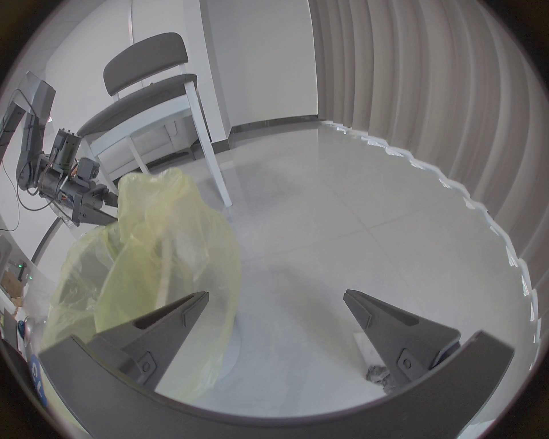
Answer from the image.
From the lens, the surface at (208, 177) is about 777 millimeters away.
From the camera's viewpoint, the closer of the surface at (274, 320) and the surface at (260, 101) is the surface at (274, 320).
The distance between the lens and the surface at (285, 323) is 249 millimeters.
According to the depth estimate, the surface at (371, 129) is 961 millimeters from the camera.
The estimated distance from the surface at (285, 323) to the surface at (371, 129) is 1410 millimeters.
